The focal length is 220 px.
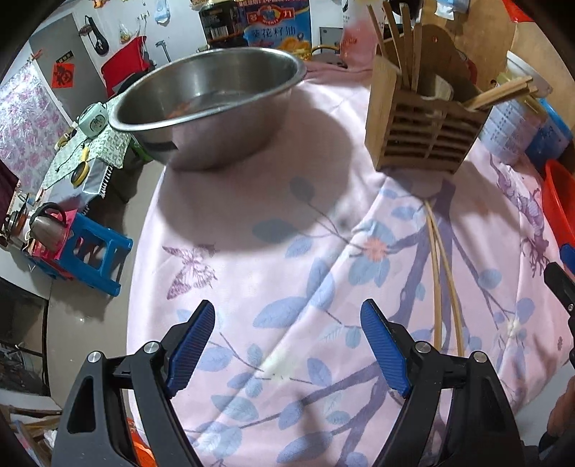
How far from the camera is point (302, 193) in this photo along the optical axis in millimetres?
249

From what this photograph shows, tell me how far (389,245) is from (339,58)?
490 millimetres

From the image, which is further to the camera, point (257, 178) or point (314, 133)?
point (314, 133)

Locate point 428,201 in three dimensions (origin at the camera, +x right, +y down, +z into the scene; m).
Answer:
(0.176, -0.054, 0.234)

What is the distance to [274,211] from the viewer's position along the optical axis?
24.2cm

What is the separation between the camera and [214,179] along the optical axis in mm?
263

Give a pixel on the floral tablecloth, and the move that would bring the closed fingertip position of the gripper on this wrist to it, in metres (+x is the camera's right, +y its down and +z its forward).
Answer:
(287,251), offset (-0.001, -0.028, 0.091)

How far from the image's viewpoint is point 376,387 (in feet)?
0.520

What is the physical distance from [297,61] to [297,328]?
1.077 feet

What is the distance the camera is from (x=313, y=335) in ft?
0.609

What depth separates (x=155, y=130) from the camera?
0.155 meters

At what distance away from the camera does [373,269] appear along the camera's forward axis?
0.678 ft

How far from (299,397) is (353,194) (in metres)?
0.219

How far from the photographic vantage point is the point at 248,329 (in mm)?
192

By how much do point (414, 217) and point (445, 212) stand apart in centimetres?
5.1

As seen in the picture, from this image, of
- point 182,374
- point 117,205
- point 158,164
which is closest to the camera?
point 182,374

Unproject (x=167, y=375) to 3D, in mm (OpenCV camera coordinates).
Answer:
(-44, 47, 61)

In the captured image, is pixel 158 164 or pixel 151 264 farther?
pixel 158 164

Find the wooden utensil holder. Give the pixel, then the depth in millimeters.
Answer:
(422, 138), 203 millimeters
